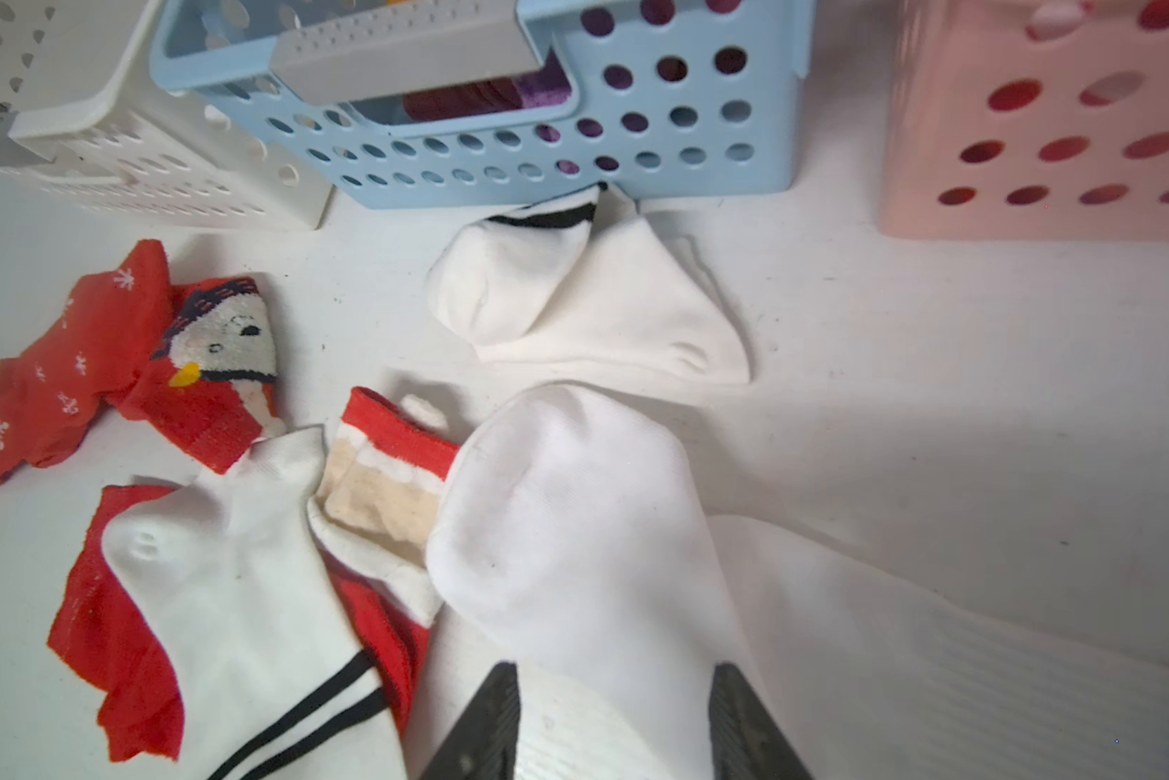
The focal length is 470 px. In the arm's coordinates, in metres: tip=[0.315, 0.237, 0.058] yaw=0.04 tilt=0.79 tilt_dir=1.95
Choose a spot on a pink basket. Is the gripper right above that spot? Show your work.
Pink basket: at (1082, 118)
Spot straight below the gripper: (650, 658)
Offset right in the picture ≈ 0.098 m
Offset up in the picture ≈ 0.102 m
Picture right, in the arm's axes = (cos(yaw), sin(yaw)) = (cos(0.04), sin(0.04)) = (0.999, 0.040)
Picture up, in the arm's axes = (-sin(yaw), cos(yaw)) = (-0.040, 0.999)
Move = offset right × picture right + offset up × picture up = 0.098 × (0.999, 0.040) + 0.102 × (-0.040, 0.999) = (0.094, 0.106) m
Goal = tip + move = (0.315, 0.237) + (0.094, 0.106) = (0.409, 0.343) m
Distance to move = √(0.094² + 0.106²) = 0.142 m
Lined up (within 0.02 m)? 0.142 ≥ 0.02, so no
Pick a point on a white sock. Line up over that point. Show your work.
White sock: at (570, 550)
Spot straight below the gripper: (650, 658)
Offset right in the picture ≈ -0.025 m
Offset up in the picture ≈ 0.026 m
Picture right, in the arm's axes = (cos(yaw), sin(yaw)) = (cos(0.04), sin(0.04)) = (0.999, 0.040)
Picture up, in the arm's axes = (-sin(yaw), cos(yaw)) = (-0.040, 0.999)
Move = offset right × picture right + offset up × picture up = -0.025 × (0.999, 0.040) + 0.026 × (-0.040, 0.999) = (-0.026, 0.025) m
Goal = tip + move = (0.315, 0.237) + (-0.026, 0.025) = (0.289, 0.262) m
Distance to move = √((-0.026)² + 0.025²) = 0.036 m
Already lined up (within 0.02 m)? 0.036 ≥ 0.02, so no
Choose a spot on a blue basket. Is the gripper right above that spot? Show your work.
Blue basket: at (697, 127)
Spot straight below the gripper: (650, 658)
Offset right in the picture ≈ 0.022 m
Offset up in the picture ≈ 0.135 m
Picture right, in the arm's axes = (cos(yaw), sin(yaw)) = (cos(0.04), sin(0.04)) = (0.999, 0.040)
Picture up, in the arm's axes = (-sin(yaw), cos(yaw)) = (-0.040, 0.999)
Move = offset right × picture right + offset up × picture up = 0.022 × (0.999, 0.040) + 0.135 × (-0.040, 0.999) = (0.017, 0.136) m
Goal = tip + move = (0.315, 0.237) + (0.017, 0.136) = (0.332, 0.373) m
Distance to move = √(0.017² + 0.136²) = 0.137 m
Lined up (within 0.02 m)? 0.137 ≥ 0.02, so no
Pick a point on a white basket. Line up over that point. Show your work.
White basket: at (148, 153)
Spot straight below the gripper: (650, 658)
Offset right in the picture ≈ -0.187 m
Offset up in the picture ≈ 0.167 m
Picture right, in the arm's axes = (cos(yaw), sin(yaw)) = (cos(0.04), sin(0.04)) = (0.999, 0.040)
Picture up, in the arm's axes = (-sin(yaw), cos(yaw)) = (-0.040, 0.999)
Move = offset right × picture right + offset up × picture up = -0.187 × (0.999, 0.040) + 0.167 × (-0.040, 0.999) = (-0.193, 0.159) m
Goal = tip + move = (0.315, 0.237) + (-0.193, 0.159) = (0.122, 0.396) m
Distance to move = √((-0.193)² + 0.159²) = 0.250 m
Already lined up (within 0.02 m)? 0.250 ≥ 0.02, so no
